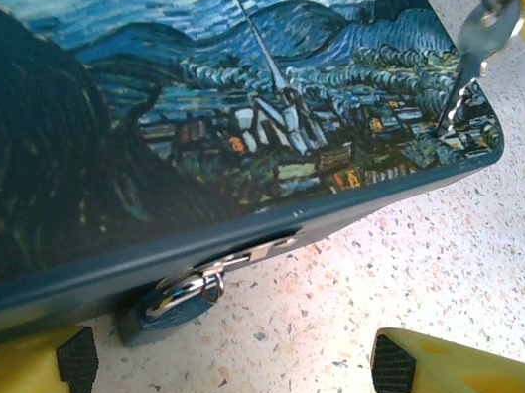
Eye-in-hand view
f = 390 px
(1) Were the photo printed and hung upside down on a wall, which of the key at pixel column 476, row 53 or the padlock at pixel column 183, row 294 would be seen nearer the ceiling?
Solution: the padlock
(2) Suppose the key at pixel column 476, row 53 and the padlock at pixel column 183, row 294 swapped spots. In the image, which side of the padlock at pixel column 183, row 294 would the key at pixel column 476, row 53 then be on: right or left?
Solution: left
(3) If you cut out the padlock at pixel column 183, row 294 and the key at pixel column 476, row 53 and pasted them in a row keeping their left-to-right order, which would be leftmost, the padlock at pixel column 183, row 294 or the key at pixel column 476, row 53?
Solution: the padlock
